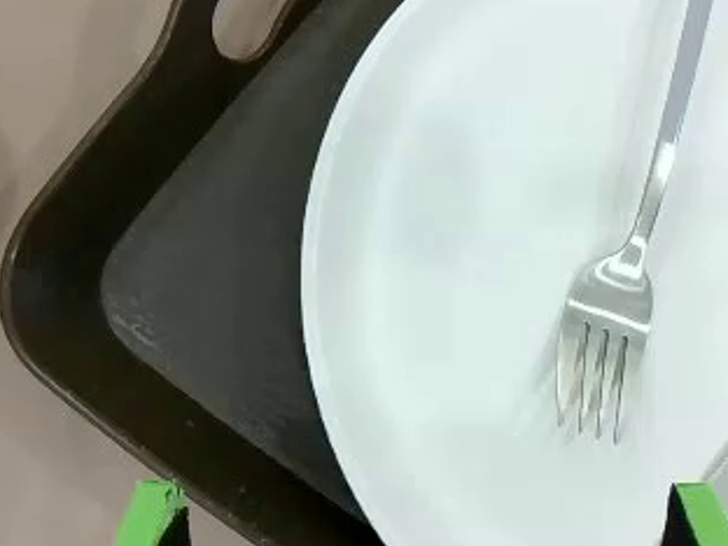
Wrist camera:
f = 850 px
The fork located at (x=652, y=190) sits 24.8 centimeters from the camera.
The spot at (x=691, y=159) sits 25.5 centimeters from the camera.
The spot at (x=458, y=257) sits 24.0 centimeters from the camera.
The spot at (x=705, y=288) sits 25.0 centimeters from the camera.
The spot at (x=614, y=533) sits 23.8 centimeters from the camera.
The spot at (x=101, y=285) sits 23.9 centimeters from the camera.
